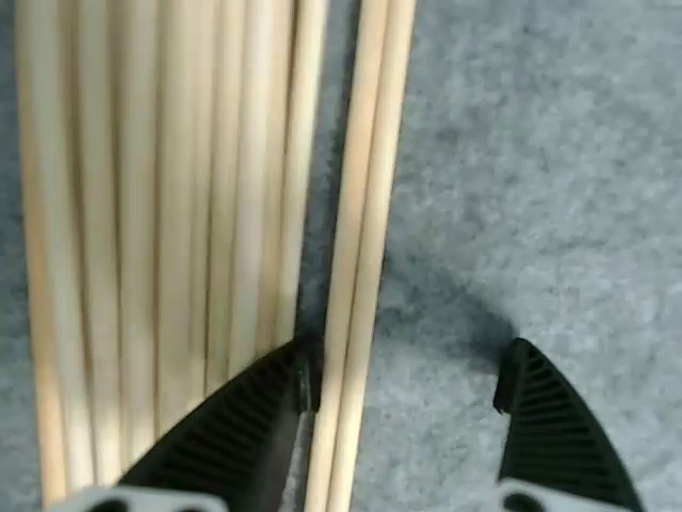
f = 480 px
### Estimate how far from the lens the spot at pixel 136,86 is.
A) 5 centimeters B) 10 centimeters C) 22 centimeters
B

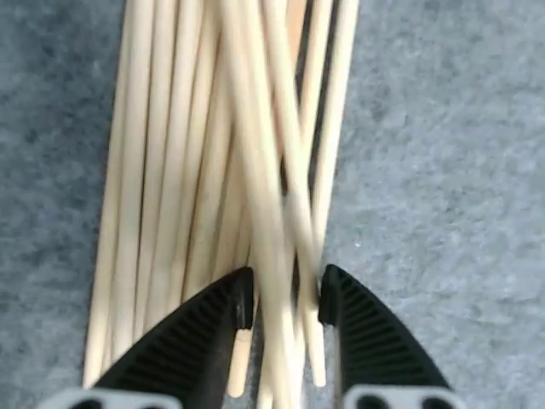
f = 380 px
### Estimate how far from the lens the spot at pixel 420,100 is.
A) 6 centimeters B) 13 centimeters
B

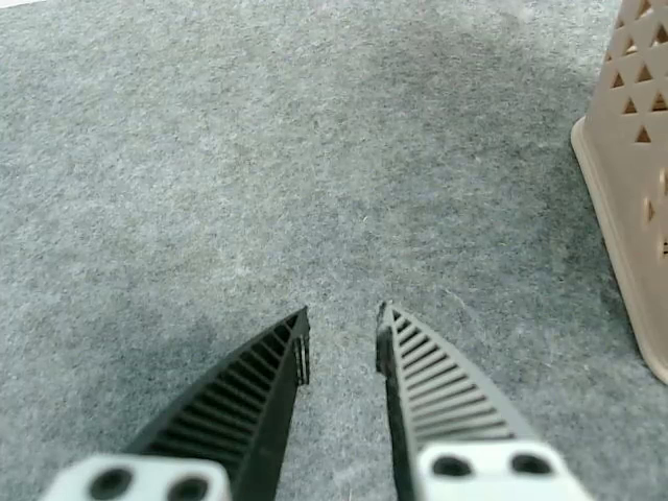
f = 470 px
### Estimate how far from the lens the spot at pixel 261,77 is.
A) 30 centimeters B) 65 centimeters
A

